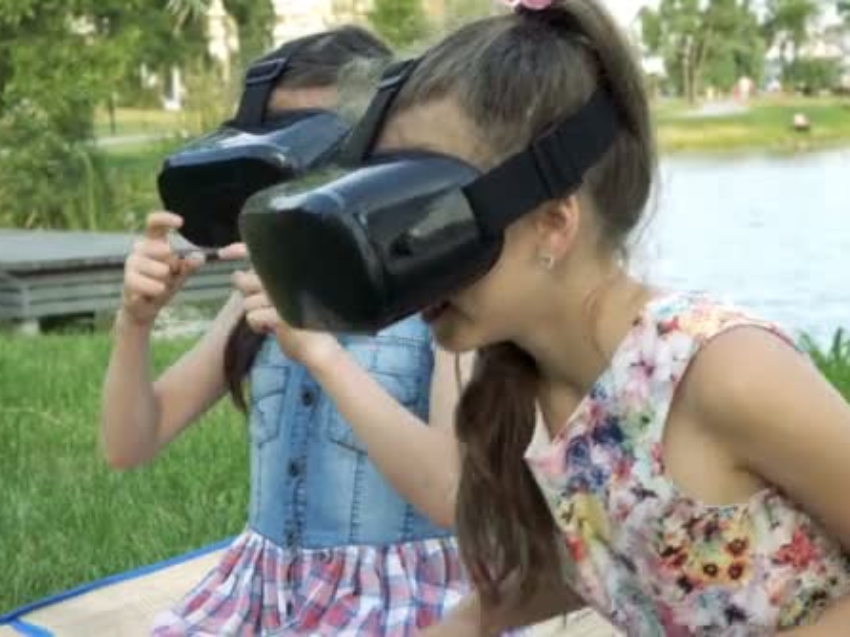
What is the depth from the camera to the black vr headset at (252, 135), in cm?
174.6
